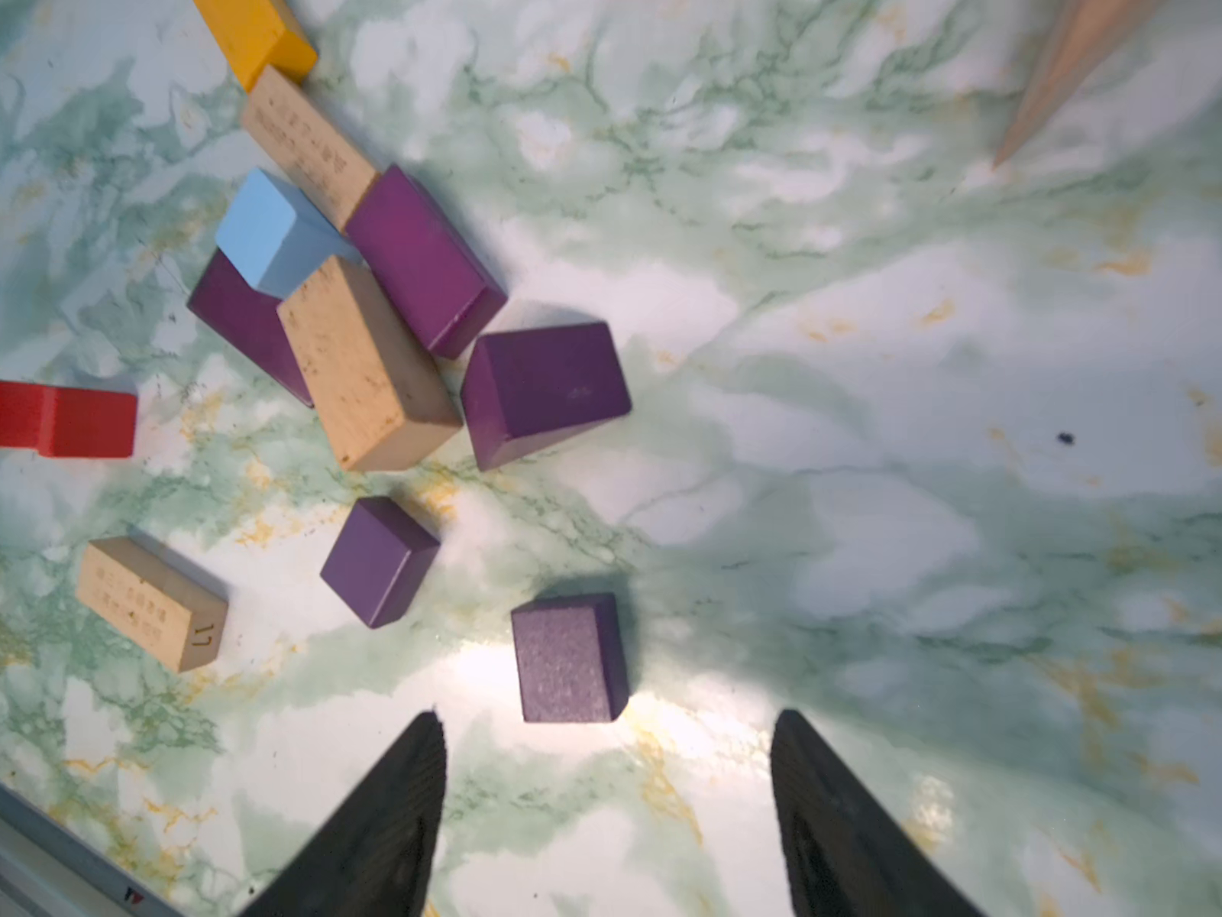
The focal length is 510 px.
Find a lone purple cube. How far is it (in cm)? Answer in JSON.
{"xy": [567, 658], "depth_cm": 14.6}
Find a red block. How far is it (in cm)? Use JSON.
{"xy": [59, 418], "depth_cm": 21.2}
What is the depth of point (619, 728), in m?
0.155
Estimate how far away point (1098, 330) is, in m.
0.122
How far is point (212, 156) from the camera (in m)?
0.228
